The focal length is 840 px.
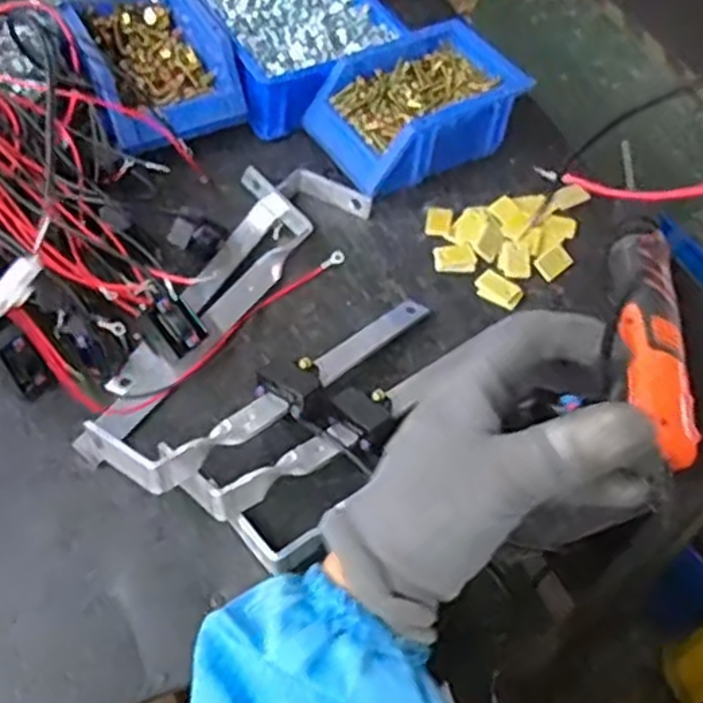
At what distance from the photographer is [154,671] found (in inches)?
17.81

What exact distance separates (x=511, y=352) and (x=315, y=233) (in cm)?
33.0

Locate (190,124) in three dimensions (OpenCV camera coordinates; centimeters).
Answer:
(-13.4, -18.9, 69.1)

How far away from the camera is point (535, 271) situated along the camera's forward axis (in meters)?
0.651

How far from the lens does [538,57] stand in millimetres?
2373

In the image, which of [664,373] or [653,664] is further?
[653,664]

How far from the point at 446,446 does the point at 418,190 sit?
0.398m

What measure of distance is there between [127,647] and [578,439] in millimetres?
286

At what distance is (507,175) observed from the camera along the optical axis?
732 mm

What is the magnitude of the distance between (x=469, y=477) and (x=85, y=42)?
51.5 cm

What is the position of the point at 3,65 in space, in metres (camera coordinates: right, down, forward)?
(-0.258, -0.213, 0.608)

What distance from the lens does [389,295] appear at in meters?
0.632

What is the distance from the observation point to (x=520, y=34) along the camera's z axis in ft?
7.980

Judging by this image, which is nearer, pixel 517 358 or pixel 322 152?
pixel 517 358

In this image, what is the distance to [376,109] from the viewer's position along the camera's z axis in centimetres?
69.1

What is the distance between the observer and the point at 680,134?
80.92 inches

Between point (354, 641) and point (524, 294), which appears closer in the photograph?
point (354, 641)

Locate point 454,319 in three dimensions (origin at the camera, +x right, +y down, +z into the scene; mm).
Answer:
(74, -23, 622)

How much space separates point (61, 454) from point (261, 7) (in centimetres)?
45.2

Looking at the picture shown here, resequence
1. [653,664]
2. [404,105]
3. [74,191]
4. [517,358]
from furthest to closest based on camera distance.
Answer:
[653,664] > [404,105] > [74,191] > [517,358]

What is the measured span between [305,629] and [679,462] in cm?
30.4

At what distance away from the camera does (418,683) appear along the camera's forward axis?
0.327 metres

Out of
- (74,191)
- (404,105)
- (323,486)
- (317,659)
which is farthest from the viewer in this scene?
(404,105)
